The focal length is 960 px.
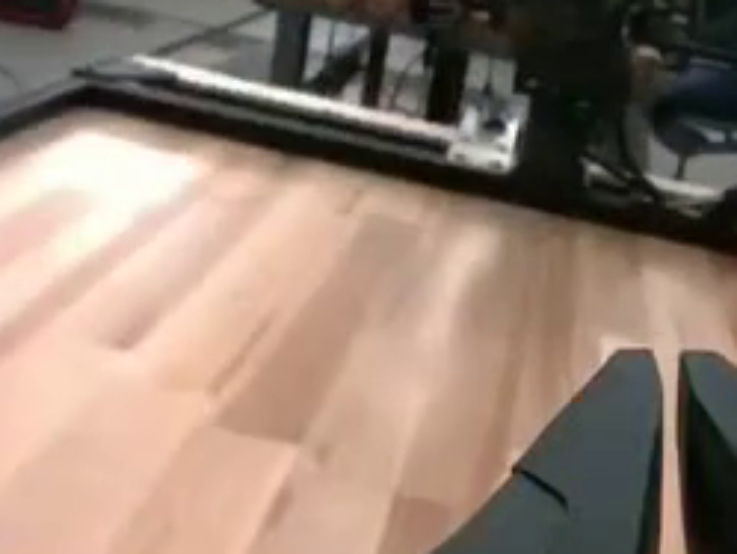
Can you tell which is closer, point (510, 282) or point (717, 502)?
point (717, 502)

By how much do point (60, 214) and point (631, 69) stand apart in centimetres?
39.1

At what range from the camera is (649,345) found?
0.557 m

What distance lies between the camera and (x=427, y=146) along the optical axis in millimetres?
806

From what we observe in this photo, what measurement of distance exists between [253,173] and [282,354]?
25.7cm

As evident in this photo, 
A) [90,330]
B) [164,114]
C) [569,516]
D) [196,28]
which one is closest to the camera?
[569,516]

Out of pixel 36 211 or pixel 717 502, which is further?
pixel 36 211

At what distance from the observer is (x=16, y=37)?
411.3 centimetres

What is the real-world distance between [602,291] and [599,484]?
56.9 cm

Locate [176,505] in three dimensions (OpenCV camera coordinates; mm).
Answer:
(-68, 84, 382)

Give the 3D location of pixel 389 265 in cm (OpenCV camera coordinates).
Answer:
(1.5, -0.8, 60.9)

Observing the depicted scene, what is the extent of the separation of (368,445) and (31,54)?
382.8cm

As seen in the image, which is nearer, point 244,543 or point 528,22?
point 244,543

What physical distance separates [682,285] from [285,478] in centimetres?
35.8

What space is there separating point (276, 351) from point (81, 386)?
0.090 meters

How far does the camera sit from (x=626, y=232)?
2.415 ft

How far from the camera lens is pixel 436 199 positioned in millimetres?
731

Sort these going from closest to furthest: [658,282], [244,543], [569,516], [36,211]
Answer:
[569,516]
[244,543]
[36,211]
[658,282]

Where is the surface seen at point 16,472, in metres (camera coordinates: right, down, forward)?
(-0.124, 0.071, 0.391)

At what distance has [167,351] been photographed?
482 millimetres

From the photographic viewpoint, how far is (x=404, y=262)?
2.025 ft

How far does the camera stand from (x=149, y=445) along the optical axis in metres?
0.414

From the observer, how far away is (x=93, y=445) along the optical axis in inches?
16.17
